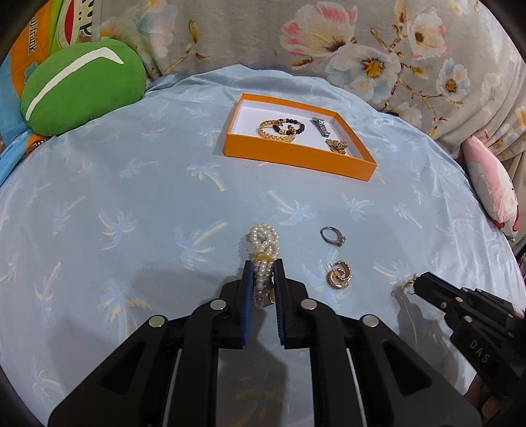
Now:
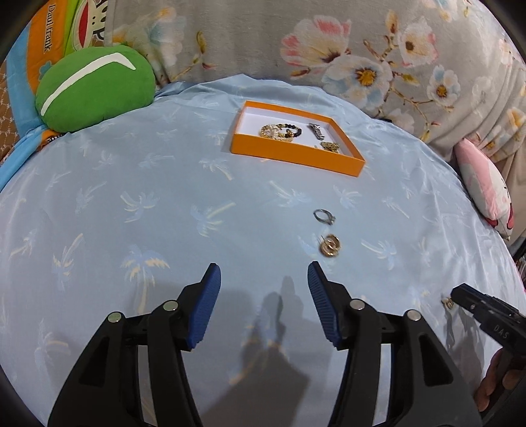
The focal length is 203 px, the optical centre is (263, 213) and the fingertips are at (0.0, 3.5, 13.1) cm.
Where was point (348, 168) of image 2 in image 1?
[357, 172]
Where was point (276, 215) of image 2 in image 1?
[276, 236]
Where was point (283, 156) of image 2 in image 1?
[284, 158]
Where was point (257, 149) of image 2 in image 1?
[255, 151]
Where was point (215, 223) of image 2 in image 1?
[204, 251]
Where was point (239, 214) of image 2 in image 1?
[232, 237]
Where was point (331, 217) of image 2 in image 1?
[340, 237]
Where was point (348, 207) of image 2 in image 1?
[359, 221]
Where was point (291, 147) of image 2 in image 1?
[292, 149]
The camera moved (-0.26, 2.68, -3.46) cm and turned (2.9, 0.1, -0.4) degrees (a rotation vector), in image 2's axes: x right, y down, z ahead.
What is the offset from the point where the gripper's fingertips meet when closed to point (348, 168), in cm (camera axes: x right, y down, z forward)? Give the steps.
Match in image 1: (357, 172)
Lens distortion: small
Corrected for the turn = (357, 172) rotated by (-2.9, -0.1, 0.4) degrees = (356, 183)
Disparity in y = 183 - 168 = 15 px
Pixels from centre = 183 - 213 = -30 px
Depth = (focal length * move down - pixels from centre * move ahead) / disparity = (203 * 2.68 - (-30) * (-3.46)) / 15 = (544.04 - 103.8) / 15 = 440.24 / 15 = 29.3 cm
Right of the camera: about 13.4 cm
Down from the camera: about -7.0 cm
From the fingertips = (right, down, depth) - fingertips = (13.4, -7.0, 29.3) - (0.0, 3.5, 13.1) = (13.4, -10.5, 16.2) cm
If I closed now, would that point be between the fingertips? no
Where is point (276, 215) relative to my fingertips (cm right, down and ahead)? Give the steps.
Match in image 1: (276, 236)
Lens distortion: small
Corrected for the turn = (276, 236) rotated by (-2.9, -0.1, 0.4) degrees = (276, 247)
Disparity in y = 247 - 215 = 32 px
Pixels from centre = 247 - 213 = 34 px
Depth = (focal length * move down - pixels from centre * move ahead) / disparity = (203 * 2.68 - 34 * (-3.46)) / 32 = (544.04 - (-117.64)) / 32 = 661.68 / 32 = 20.7 cm
Right of the camera = (x - centre x) * depth / focal length = (276 - 263) * 20.7 / 203 = 1.3 cm
Down from the camera = (y - centre y) * depth / focal length = (215 - 213) * 20.7 / 203 = 0.2 cm
From the fingertips = (right, down, depth) - fingertips = (1.3, 0.2, 20.7) - (0.0, 3.5, 13.1) = (1.3, -3.3, 7.6) cm
If I closed now, would that point be between the fingertips? no
